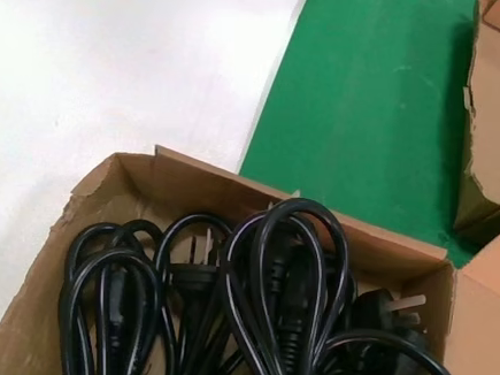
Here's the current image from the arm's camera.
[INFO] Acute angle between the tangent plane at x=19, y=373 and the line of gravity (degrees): 31
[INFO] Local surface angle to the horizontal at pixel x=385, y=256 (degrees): 84
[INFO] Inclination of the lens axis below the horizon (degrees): 62
